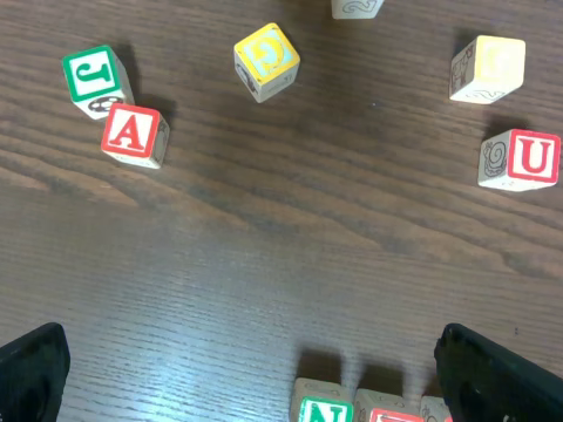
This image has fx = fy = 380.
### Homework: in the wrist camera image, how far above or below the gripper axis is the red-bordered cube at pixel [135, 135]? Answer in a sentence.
Viewed through the wrist-mounted camera, the red-bordered cube at pixel [135, 135] is displaced vertically from the gripper's boresight by 0.015 metres up.

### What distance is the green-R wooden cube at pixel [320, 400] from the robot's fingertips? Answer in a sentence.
From the fingertips, the distance to the green-R wooden cube at pixel [320, 400] comes to 0.143 metres.

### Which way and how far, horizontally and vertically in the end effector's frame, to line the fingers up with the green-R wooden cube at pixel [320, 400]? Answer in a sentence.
It's 0.041 metres right and 0.116 metres down in the gripper's frame.

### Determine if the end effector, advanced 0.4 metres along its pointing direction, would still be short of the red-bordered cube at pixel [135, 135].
No

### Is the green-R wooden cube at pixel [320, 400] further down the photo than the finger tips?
Yes.

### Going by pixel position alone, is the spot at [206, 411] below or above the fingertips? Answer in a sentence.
The spot at [206, 411] appears below the fingertips in the image.

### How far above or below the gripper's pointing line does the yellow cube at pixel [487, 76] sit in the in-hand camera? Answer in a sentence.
Aligning the fingers with the yellow cube at pixel [487, 76], as seen in the wrist camera, takes a vertical move of 0.046 metres up.

